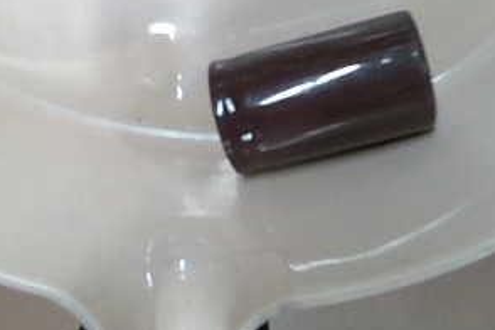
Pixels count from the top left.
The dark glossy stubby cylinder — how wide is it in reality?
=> 3 cm
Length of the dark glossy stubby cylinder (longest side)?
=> 5 cm
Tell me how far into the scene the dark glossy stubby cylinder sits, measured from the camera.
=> 17 cm
